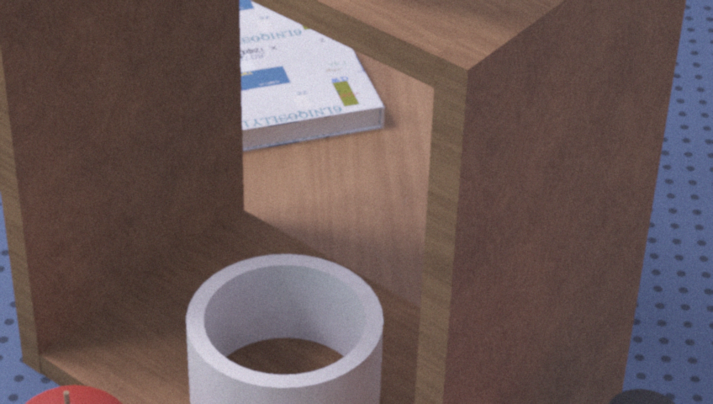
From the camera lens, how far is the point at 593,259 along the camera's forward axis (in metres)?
0.738

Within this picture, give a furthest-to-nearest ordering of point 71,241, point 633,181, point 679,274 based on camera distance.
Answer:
point 679,274
point 71,241
point 633,181

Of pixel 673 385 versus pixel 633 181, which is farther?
pixel 673 385

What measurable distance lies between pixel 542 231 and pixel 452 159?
0.298 feet

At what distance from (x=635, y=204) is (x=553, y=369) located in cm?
7.9

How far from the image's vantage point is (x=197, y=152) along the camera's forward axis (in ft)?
2.974

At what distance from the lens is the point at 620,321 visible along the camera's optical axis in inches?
31.33

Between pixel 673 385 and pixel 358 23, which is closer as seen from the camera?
pixel 358 23

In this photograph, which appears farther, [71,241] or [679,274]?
[679,274]

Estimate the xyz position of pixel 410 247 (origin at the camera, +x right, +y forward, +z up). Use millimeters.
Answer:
(30, 962, -25)

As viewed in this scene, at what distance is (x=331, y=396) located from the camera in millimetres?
801

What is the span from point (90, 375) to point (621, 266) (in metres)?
0.268

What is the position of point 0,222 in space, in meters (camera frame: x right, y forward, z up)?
(-0.196, 0.972, -0.011)

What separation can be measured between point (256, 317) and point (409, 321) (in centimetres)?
8.0

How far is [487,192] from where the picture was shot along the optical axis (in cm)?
63.1

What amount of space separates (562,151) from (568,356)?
0.128m

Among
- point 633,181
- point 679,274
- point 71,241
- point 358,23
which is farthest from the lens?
point 679,274

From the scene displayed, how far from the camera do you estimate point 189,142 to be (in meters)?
0.898

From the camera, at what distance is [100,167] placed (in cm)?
84.8

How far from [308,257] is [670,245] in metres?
0.225

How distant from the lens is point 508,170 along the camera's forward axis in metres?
0.637

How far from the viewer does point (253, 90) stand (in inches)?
41.24

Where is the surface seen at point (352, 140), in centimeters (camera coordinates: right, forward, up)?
(-0.2, 103.8, 3.6)
